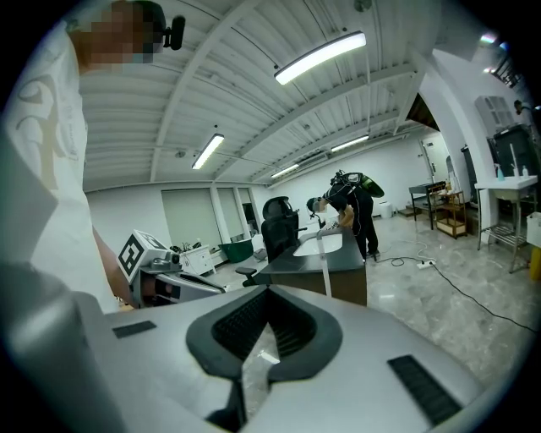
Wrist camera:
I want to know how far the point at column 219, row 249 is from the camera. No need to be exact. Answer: Around 367 centimeters
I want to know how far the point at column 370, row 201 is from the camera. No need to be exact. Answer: Around 138 centimeters
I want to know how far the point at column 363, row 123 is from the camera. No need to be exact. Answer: Around 243 centimeters
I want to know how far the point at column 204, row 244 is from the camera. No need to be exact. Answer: Around 335 centimeters
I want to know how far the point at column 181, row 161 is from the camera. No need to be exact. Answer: Around 240 centimeters
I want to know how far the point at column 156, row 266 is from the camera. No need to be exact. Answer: Around 16 centimeters
